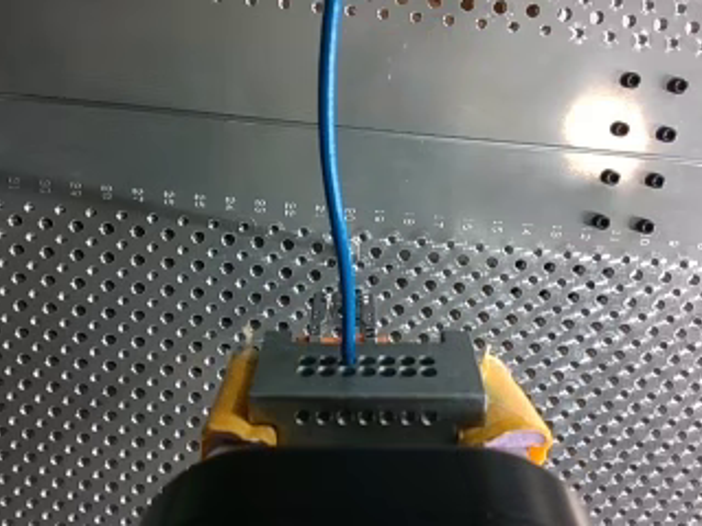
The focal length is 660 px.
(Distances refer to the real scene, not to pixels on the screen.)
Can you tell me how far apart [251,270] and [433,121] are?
0.157 metres

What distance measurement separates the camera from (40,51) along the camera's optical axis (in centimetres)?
41.3

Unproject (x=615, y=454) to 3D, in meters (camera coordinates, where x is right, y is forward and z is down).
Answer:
(0.198, 0.492, 0.144)

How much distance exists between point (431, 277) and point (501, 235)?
0.055 meters

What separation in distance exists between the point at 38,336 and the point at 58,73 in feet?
0.588

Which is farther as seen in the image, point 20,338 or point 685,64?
point 20,338

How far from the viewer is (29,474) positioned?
49.5 centimetres

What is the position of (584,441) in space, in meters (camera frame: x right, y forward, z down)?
(0.175, 0.490, 0.134)

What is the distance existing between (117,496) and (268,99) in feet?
1.040

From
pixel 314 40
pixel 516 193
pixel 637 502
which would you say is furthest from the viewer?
pixel 637 502

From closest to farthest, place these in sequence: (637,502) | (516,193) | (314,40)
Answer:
(314,40)
(516,193)
(637,502)

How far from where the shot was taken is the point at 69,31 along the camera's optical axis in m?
0.410

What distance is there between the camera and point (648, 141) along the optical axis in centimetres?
42.8

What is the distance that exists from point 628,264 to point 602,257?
0.062 feet

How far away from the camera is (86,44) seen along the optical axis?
412 mm

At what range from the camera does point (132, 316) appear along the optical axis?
46.1 centimetres

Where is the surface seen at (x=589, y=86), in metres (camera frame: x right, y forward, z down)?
(0.150, 0.419, -0.111)

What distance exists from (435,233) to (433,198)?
0.024 meters

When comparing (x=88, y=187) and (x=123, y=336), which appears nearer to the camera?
(x=88, y=187)

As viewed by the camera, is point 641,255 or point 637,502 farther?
point 637,502

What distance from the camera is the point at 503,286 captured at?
1.493 feet

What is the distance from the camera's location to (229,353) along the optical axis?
1.532 feet

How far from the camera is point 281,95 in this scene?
16.53 inches
